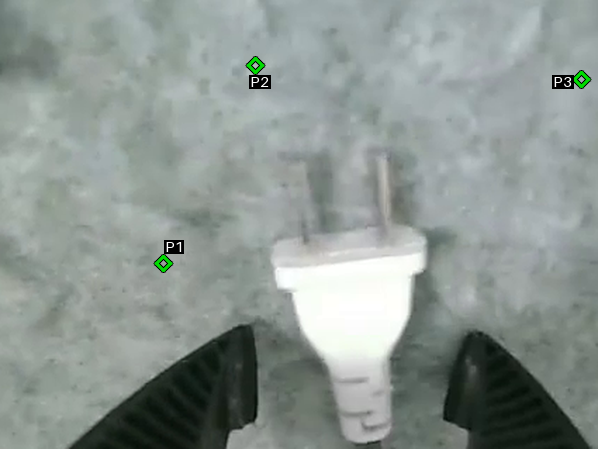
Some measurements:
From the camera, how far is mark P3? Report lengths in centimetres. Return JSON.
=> {"value_cm": 10.2}
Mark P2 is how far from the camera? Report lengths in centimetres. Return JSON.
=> {"value_cm": 10.3}
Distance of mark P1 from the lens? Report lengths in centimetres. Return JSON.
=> {"value_cm": 11.9}
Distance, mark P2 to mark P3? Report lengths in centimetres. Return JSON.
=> {"value_cm": 5.2}
